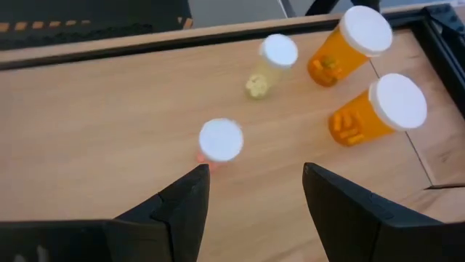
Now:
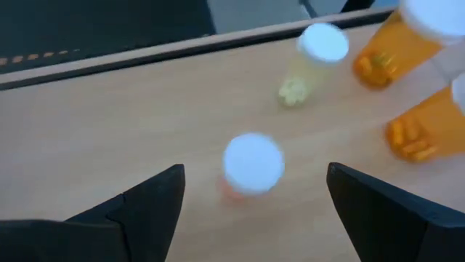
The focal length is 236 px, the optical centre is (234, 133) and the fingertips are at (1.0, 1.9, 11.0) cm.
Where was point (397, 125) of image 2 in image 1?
[336, 116]
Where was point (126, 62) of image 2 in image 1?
[116, 50]
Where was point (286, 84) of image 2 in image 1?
[251, 79]
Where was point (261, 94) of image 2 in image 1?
[231, 87]
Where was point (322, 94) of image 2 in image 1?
[281, 88]
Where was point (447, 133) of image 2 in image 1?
[368, 123]
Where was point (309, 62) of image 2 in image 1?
[268, 64]
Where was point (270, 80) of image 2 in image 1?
[239, 74]
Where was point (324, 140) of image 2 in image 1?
[280, 126]
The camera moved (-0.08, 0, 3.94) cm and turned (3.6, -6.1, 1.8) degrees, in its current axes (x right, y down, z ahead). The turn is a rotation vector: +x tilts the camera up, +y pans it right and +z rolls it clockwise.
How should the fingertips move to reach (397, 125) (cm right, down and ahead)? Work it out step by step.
Same point in image 1: (336, 116)
Lens distortion: small
With the camera's turn undone = (336, 116) rotated by (-3.6, 6.1, -1.8) degrees = (367, 127)
Shift in x = 367 - 397 = -30 px
Pixels from centre = 367 - 234 = 133 px
Depth = (focal length * move right - pixels from centre * move ahead) / shift = (236 * (-0.08) - 133 * 3.94) / (-30) = (-18.88 - 524.02) / (-30) = -542.9 / (-30) = 18.1 cm
Right of the camera = (x - centre x) * depth / focal length = (397 - 234) * 18.1 / 236 = 12.5 cm
Down from the camera = (y - centre y) * depth / focal length = (125 - 133) * 18.1 / 236 = -0.6 cm
Offset = (right, down, depth) - fingertips = (12.5, -0.6, 18.1) - (1.0, 1.9, 11.0) = (11.5, -2.5, 7.1) cm
Between the fingers? no
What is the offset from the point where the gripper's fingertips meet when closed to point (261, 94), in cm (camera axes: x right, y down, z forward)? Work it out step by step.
Same point in image 1: (231, 87)
Lens distortion: small
With the camera's turn undone = (231, 87) rotated by (-3.6, 6.1, -1.8) degrees = (255, 102)
Shift in y = 102 - 94 = 8 px, too small to triangulate
Depth by eye: about 18.5 cm
Right of the camera = (x - centre x) * depth / focal length = (261 - 234) * 18.5 / 236 = 2.1 cm
Down from the camera = (y - centre y) * depth / focal length = (94 - 133) * 18.5 / 236 = -3.1 cm
Offset = (right, down, depth) - fingertips = (2.1, -3.1, 18.5) - (1.0, 1.9, 11.0) = (1.1, -5.0, 7.5) cm
Between the fingers? no
